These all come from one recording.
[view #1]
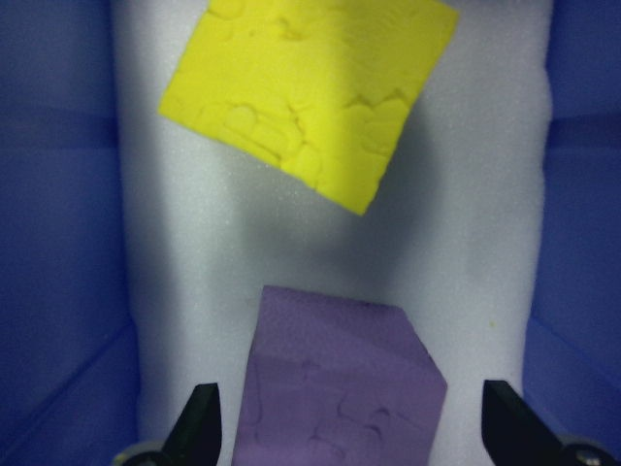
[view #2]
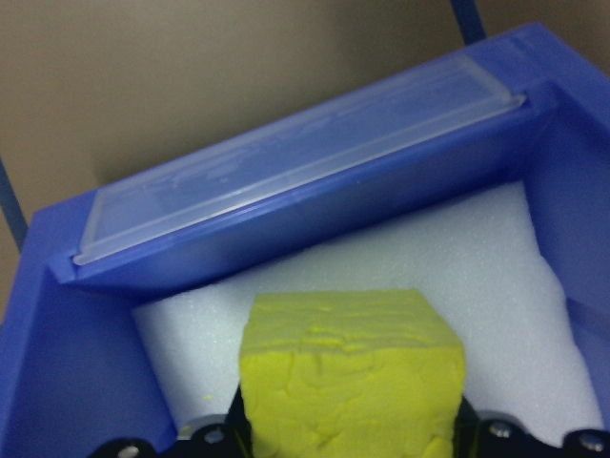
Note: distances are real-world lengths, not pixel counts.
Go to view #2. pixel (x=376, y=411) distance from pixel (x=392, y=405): 0.005 metres
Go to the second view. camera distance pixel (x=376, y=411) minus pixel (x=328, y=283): -0.061 metres
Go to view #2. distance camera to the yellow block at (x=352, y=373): 0.134 metres
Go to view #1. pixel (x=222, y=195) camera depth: 0.213 metres
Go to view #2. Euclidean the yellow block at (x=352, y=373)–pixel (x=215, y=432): 0.044 metres
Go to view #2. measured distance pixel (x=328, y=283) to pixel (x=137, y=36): 0.151 metres
